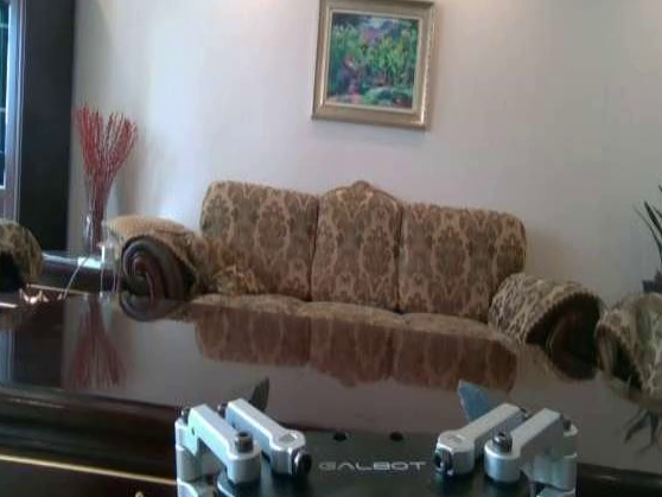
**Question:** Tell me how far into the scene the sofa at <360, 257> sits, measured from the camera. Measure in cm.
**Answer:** around 239.1 centimetres

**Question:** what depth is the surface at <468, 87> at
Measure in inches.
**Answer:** around 104.9 inches

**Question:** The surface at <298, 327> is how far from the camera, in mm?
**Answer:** around 1244 millimetres

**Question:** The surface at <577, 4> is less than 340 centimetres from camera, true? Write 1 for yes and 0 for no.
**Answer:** 1

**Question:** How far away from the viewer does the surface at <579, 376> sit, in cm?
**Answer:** around 103.3 centimetres

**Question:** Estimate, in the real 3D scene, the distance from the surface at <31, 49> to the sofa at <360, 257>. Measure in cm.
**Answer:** around 235.1 centimetres

